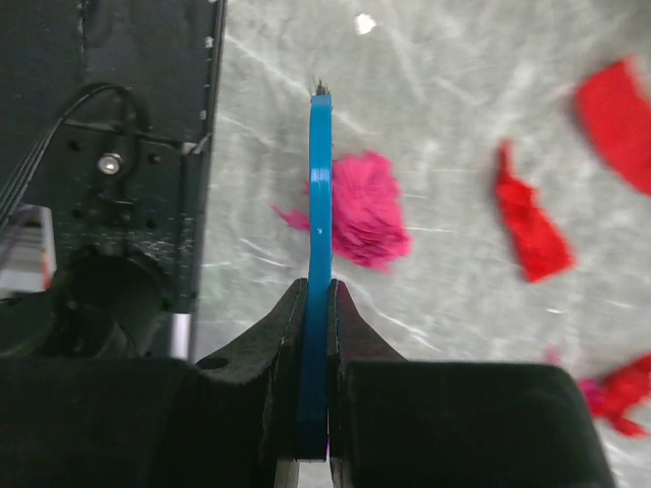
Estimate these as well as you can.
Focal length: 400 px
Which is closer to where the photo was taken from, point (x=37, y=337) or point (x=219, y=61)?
Point (x=37, y=337)
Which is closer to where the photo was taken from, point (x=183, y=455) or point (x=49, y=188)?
Point (x=183, y=455)
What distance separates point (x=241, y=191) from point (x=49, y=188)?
10.7cm
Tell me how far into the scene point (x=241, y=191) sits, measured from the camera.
24.8cm
